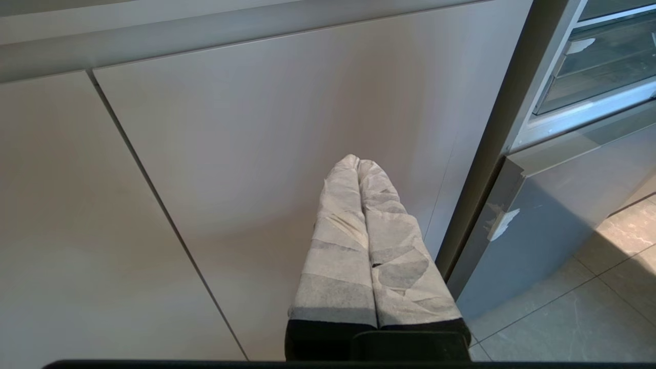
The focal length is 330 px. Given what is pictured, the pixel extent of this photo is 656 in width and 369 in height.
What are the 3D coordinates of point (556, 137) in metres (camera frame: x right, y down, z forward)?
(0.471, -0.105, 0.681)

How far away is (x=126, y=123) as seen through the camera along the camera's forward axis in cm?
32.7

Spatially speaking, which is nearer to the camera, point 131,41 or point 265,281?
point 131,41

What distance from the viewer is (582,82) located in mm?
627

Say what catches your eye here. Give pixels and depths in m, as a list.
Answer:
- cabinet door (231, 154): 0.402 m

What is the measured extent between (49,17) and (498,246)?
841mm

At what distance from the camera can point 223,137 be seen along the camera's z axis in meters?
0.383

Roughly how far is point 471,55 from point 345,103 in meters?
0.199

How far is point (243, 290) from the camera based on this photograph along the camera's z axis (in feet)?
1.993

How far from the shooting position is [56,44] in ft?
0.896

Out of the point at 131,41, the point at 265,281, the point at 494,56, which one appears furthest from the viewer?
the point at 265,281

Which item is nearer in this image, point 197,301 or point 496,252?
point 197,301

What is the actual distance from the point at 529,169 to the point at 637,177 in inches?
22.50

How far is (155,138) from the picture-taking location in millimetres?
349

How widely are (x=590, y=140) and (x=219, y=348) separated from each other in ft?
2.884

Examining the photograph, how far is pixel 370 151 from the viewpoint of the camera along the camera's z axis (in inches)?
19.80

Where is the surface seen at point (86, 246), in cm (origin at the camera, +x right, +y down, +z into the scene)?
(-28.8, 7.0, 40.3)

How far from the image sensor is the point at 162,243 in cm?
45.1
